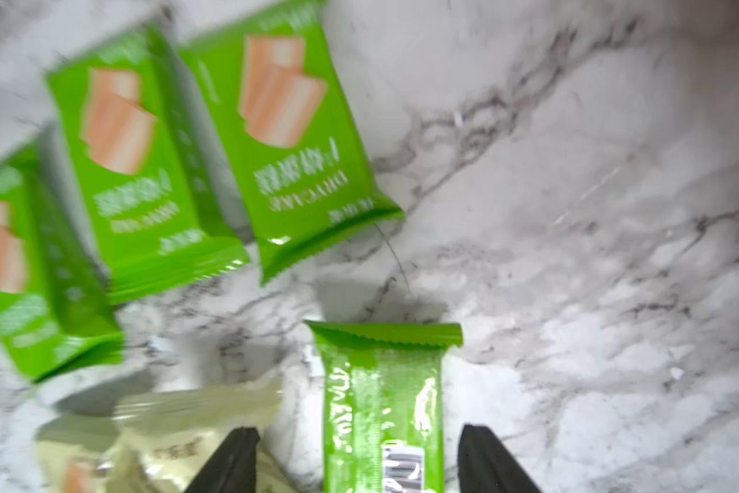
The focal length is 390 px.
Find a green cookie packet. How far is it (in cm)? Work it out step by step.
Pixel: (166, 241)
Opposite edges: (79, 188), (195, 145)
Apparent size = sqrt((195 - 79)^2 + (188 - 145)^2) = 124 px
Actual size ≈ 4.3 cm
Depth = focal length * actual size / apparent size = 390 * 4.3 / 124 = 13.5 cm
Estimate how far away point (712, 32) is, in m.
0.123
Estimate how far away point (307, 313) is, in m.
0.149
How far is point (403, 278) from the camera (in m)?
0.143
